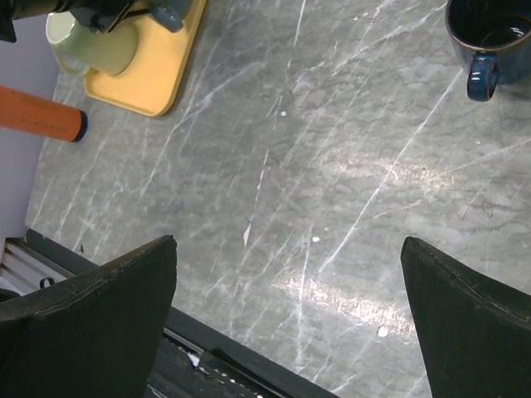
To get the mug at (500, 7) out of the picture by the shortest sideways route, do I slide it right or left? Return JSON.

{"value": "right"}

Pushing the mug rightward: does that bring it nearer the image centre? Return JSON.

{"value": "no"}

